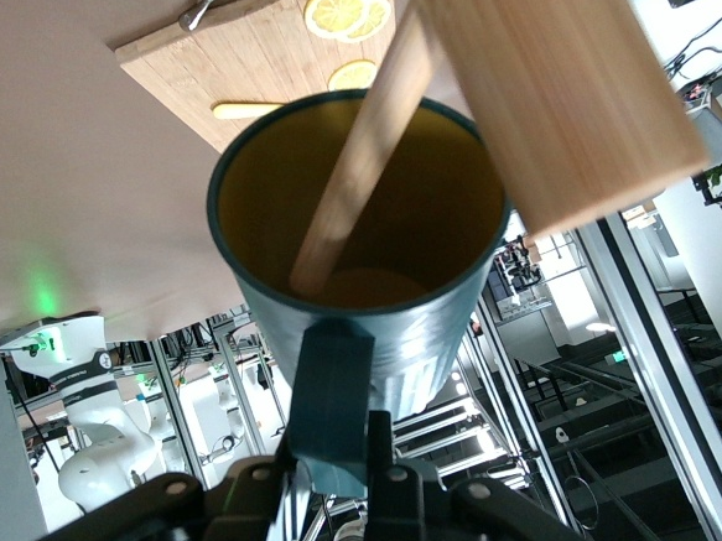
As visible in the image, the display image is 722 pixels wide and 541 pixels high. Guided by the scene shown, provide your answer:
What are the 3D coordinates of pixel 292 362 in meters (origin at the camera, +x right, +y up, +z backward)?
(-0.020, -0.028, -0.145)

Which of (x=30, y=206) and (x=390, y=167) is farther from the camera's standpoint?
(x=30, y=206)

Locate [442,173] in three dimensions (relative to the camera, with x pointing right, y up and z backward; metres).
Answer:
(0.027, 0.032, -0.159)

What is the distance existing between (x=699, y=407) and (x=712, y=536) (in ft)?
0.461

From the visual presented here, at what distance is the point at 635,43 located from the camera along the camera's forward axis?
5.7 cm

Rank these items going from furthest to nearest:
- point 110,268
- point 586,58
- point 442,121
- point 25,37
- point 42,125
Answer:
point 110,268 > point 42,125 > point 25,37 > point 442,121 > point 586,58

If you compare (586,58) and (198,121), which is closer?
(586,58)

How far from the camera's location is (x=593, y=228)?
491 mm

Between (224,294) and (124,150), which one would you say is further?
(224,294)

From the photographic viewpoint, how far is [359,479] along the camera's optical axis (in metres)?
0.119

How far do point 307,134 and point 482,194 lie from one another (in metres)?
0.059

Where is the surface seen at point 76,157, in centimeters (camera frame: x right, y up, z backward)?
(-30.6, 12.1, -51.8)

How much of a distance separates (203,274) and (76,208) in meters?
0.549

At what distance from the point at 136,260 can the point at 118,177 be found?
345 millimetres

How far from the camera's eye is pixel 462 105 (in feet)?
2.497

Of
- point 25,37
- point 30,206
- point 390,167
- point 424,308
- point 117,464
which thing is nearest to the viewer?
point 424,308

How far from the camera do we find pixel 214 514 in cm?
10.9

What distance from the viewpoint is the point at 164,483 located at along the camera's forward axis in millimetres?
110

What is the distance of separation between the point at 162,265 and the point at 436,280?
898 millimetres

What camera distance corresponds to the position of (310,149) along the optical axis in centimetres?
16.1

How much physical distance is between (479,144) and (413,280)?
0.276 feet

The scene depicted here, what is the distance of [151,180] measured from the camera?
62.8cm

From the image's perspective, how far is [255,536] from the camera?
0.088 meters
